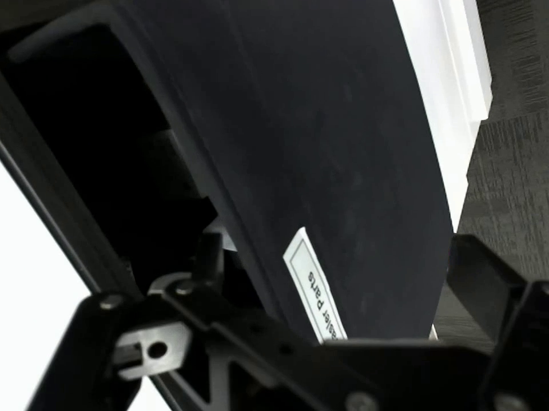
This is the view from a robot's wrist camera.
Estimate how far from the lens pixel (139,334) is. 10.6 cm
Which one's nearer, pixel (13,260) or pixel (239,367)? pixel (239,367)
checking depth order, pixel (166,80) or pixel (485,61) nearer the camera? pixel (166,80)
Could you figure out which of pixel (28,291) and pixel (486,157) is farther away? pixel (486,157)
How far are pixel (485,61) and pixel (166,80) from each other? 115.5 cm
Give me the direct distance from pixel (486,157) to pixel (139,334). 146.7 cm
